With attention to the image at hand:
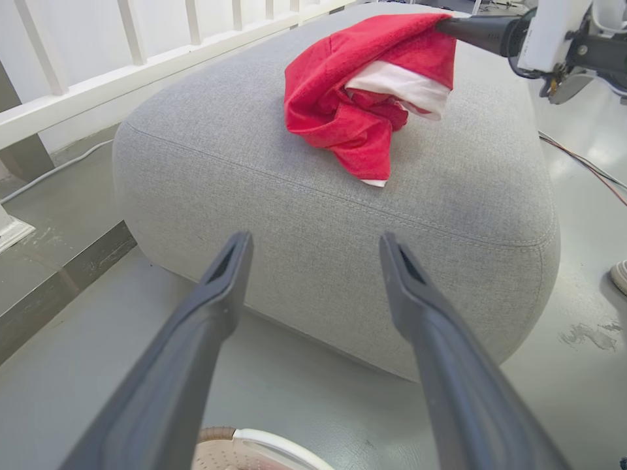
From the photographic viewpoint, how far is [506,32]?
0.214m

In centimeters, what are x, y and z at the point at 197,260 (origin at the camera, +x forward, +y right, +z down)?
(41.3, -15.3, 3.4)

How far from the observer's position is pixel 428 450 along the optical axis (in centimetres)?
44.6

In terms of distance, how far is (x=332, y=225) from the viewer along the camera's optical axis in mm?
308

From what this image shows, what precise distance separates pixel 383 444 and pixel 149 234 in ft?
1.433

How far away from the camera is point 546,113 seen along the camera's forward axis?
1331mm

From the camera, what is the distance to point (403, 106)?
11.25 inches

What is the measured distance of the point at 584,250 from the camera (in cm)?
75.4

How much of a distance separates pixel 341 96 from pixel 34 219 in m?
0.630

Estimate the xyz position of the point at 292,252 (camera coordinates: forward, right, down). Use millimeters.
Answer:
(334, -22, 18)

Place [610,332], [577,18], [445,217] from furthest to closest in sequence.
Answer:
1. [610,332]
2. [445,217]
3. [577,18]

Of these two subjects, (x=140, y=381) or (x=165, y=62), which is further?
(x=165, y=62)

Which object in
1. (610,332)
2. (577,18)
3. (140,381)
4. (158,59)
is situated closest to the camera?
(140,381)

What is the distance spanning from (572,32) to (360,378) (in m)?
0.481

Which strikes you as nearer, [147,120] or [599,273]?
[147,120]

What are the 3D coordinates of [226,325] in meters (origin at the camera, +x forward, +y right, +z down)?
(0.086, -0.024, 0.025)

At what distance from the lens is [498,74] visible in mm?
515

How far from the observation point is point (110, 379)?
1.502 feet

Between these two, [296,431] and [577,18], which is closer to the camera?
[577,18]

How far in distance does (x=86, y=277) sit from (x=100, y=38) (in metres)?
0.658

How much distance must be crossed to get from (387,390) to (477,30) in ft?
1.561

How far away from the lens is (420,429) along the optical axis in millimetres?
464

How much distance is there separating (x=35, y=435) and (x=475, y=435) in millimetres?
572
